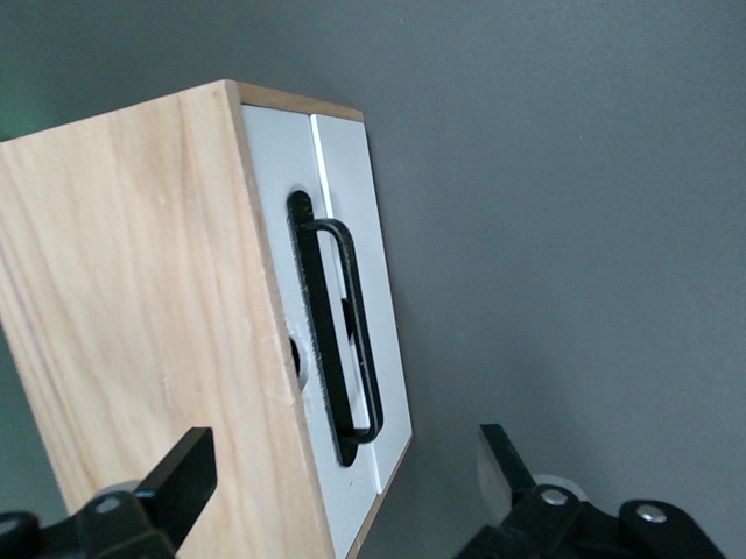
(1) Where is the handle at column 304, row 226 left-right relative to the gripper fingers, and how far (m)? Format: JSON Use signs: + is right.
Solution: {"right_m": -0.04}
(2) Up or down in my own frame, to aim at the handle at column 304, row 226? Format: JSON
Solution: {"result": "up"}
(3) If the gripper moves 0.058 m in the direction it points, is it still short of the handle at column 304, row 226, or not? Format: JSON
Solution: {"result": true}
